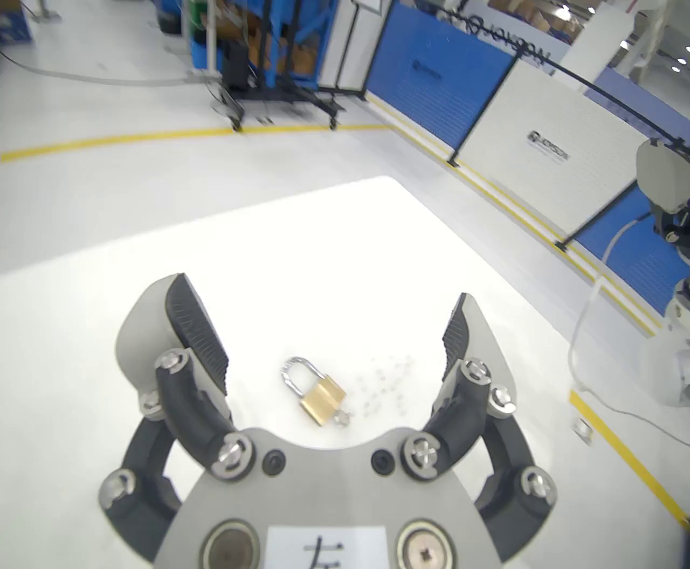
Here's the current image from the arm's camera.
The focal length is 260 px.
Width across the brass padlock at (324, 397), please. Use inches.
1.7
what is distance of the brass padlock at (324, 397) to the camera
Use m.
0.285
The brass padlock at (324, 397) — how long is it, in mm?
98
